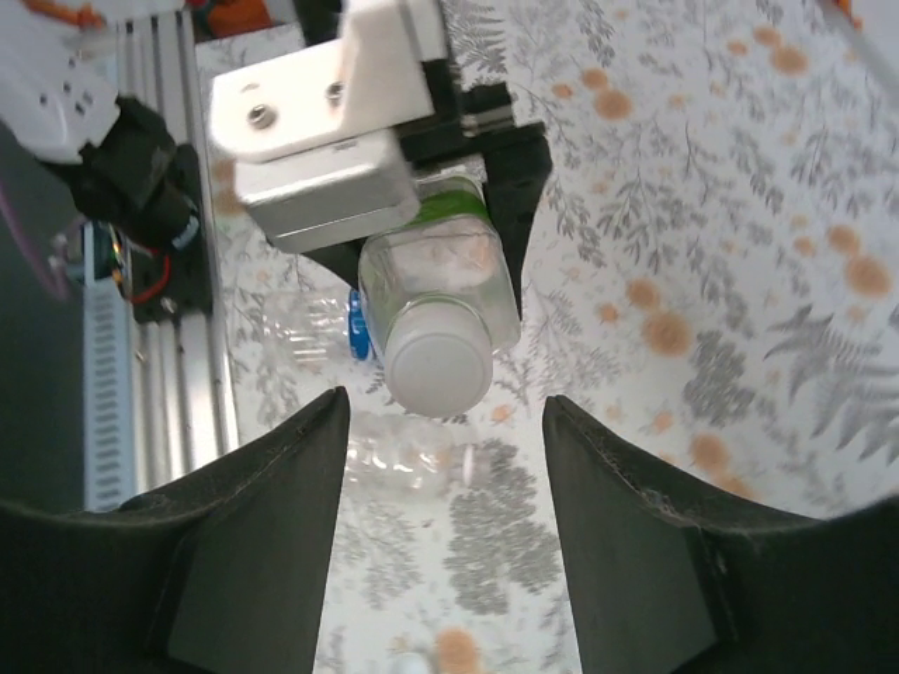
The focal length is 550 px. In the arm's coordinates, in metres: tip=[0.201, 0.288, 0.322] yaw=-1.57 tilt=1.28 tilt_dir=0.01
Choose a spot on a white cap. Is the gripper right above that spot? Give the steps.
White cap: pixel (438, 354)
Spot straight below the gripper: (448, 419)
Offset right in the picture ≈ -0.002 m
Offset up in the picture ≈ 0.016 m
Picture right, in the arm's axes = (cos(yaw), sin(yaw)) = (cos(-1.57), sin(-1.57)) = (0.001, -1.000)
Picture up, in the arm's axes = (-sin(yaw), cos(yaw)) = (1.000, 0.001)
Move = offset right × picture right + offset up × picture up = -0.002 × (0.001, -1.000) + 0.016 × (1.000, 0.001) = (0.016, 0.002) m
New position = tip + move = (0.201, 0.288) + (0.016, 0.002) = (0.217, 0.290) m
Distance to move = √(0.016² + 0.002²) = 0.016 m
Lined up (within 0.02 m)? 0.016 < 0.02, so yes
